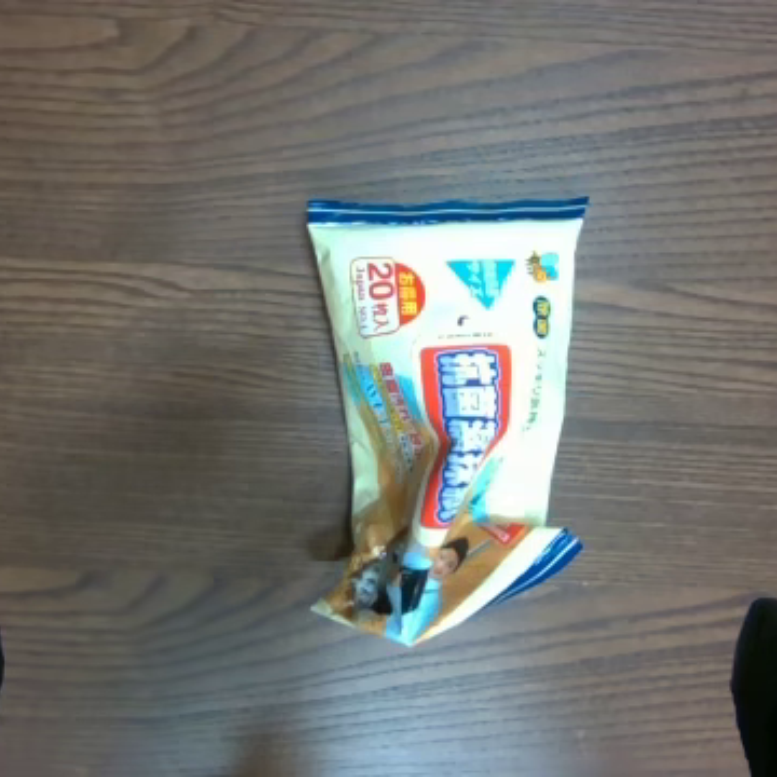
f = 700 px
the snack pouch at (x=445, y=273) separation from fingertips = 25 centimetres
